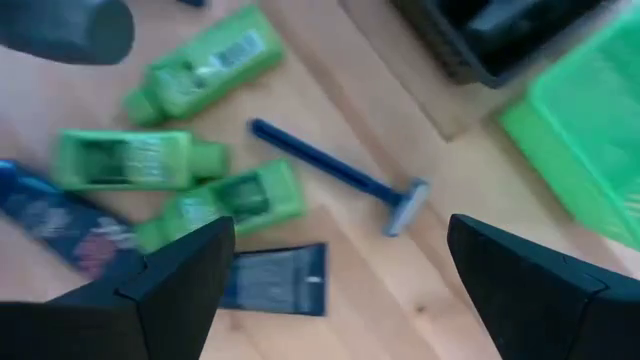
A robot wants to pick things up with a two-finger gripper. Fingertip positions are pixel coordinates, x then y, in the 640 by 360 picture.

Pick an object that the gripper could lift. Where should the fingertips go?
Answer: [[339, 194], [352, 152]]

